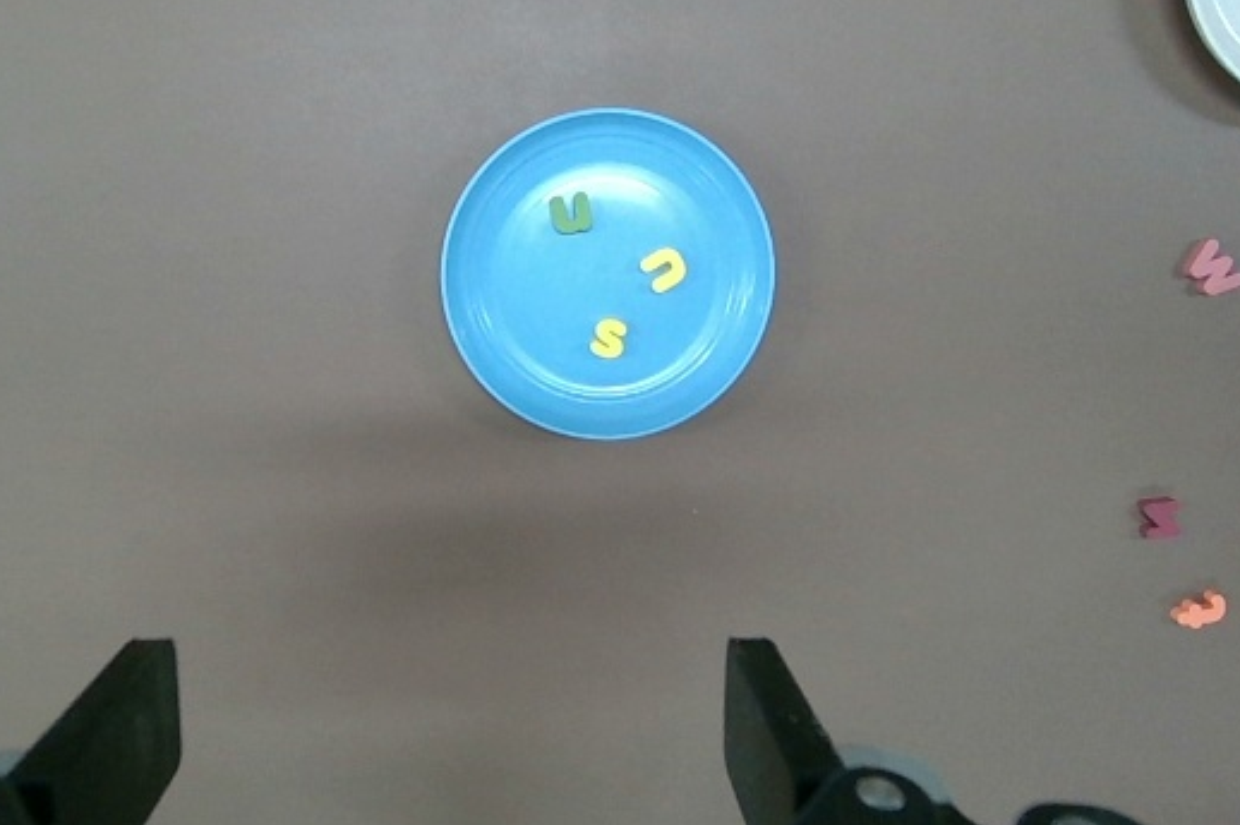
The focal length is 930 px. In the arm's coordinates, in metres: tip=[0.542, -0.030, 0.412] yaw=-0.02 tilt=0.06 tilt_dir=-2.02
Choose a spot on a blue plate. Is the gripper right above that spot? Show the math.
Blue plate: pixel (610, 238)
Where the gripper would land: (513, 314)
Offset right in the picture ≈ 0.059 m
Offset up in the picture ≈ 0.046 m
Picture right, in the arm's axes = (cos(yaw), sin(yaw)) = (cos(-0.02), sin(-0.02)) = (1.000, -0.020)
Picture up, in the arm's axes = (-sin(yaw), cos(yaw)) = (0.020, 1.000)
Move = offset right × picture right + offset up × picture up = 0.059 × (1.000, -0.020) + 0.046 × (0.020, 1.000) = (0.060, 0.045) m
New position = tip + move = (0.542, -0.030) + (0.060, 0.045) = (0.602, 0.015) m
Length of the move = √(0.060² + 0.045²) = 0.075 m
Lined up (within 0.02 m)? 0.075 ≥ 0.02, so no
